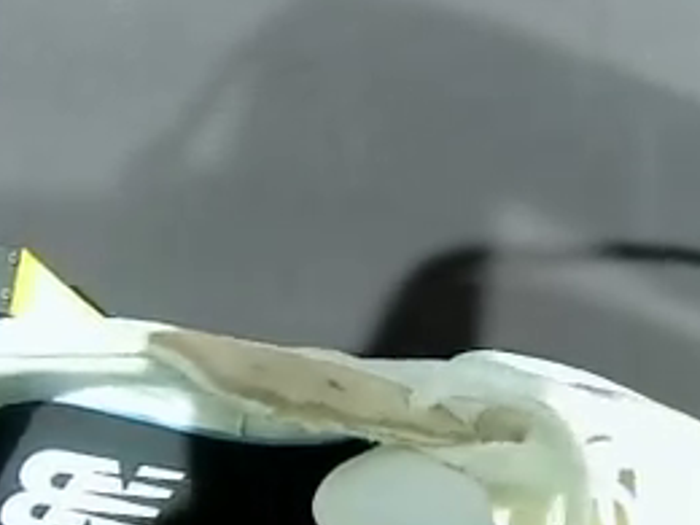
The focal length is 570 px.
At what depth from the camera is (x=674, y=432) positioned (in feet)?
0.488

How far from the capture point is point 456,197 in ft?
0.718

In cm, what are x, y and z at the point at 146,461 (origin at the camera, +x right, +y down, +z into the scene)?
(-6.4, 5.5, 15.7)

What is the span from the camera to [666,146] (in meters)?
0.233

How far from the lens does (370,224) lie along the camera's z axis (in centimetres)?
21.4

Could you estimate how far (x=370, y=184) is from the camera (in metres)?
0.218

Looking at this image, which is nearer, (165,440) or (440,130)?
(165,440)

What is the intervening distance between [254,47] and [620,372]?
203mm

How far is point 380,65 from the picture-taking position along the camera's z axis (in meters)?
0.229

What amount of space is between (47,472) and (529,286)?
184 millimetres

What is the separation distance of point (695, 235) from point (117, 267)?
24.4cm

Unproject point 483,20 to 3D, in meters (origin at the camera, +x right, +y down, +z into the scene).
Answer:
(0.053, -0.111, 0.238)

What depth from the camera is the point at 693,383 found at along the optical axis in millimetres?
210

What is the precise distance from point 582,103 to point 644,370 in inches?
4.76

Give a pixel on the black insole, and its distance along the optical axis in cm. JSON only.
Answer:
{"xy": [146, 512], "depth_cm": 15.2}

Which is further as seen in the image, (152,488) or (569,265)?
(569,265)

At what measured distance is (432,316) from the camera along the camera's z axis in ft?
0.684

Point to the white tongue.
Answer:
(413, 512)

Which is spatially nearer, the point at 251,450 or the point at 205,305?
the point at 251,450
